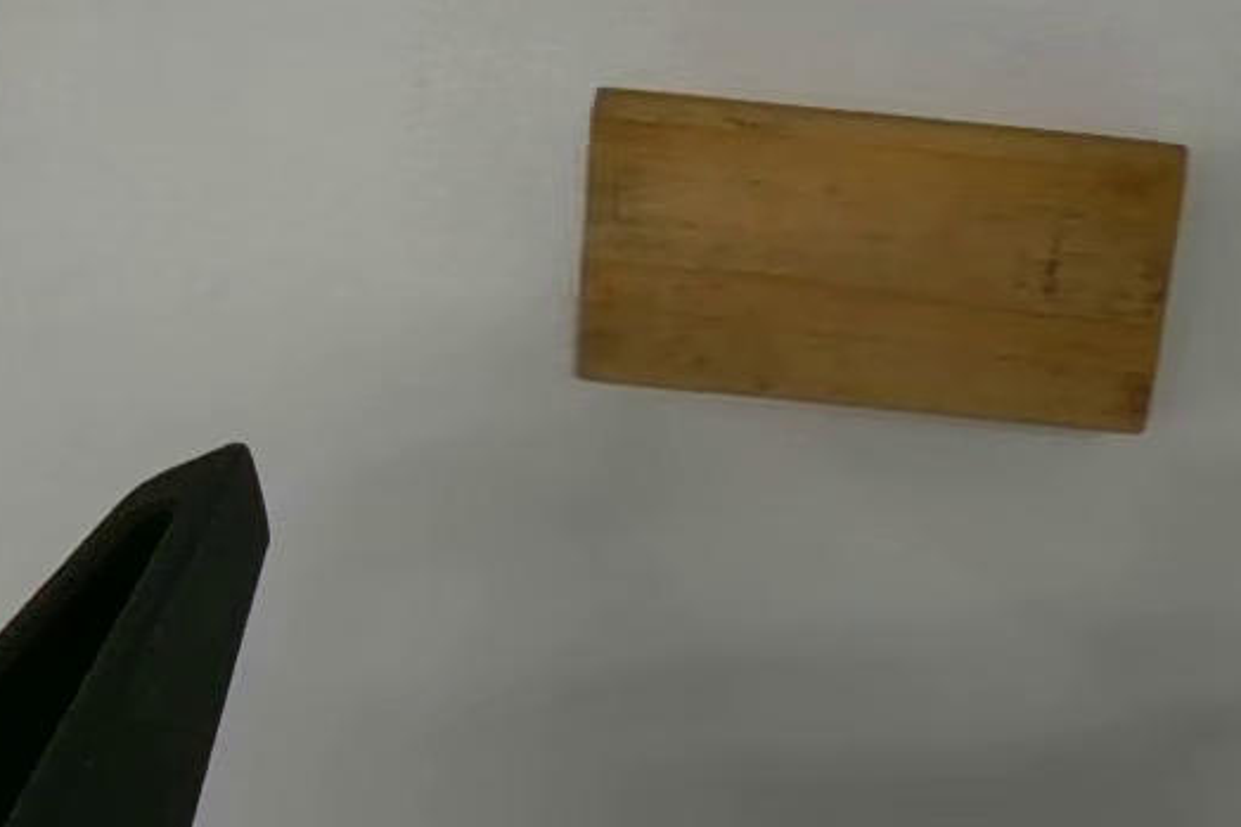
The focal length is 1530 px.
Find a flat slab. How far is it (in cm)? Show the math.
Pixel: (882, 259)
Opposite edges: (584, 232), (1168, 290)
Span in pixels = √((1168 − 584)² + (290 − 232)²) = 587 px
Real span ≈ 6.6 cm
Depth = focal length × real span / span in pixels = 1530 × 6.6 / 587 = 17.2 cm
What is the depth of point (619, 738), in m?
0.20
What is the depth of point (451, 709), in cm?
19.8
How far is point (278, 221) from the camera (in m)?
0.19
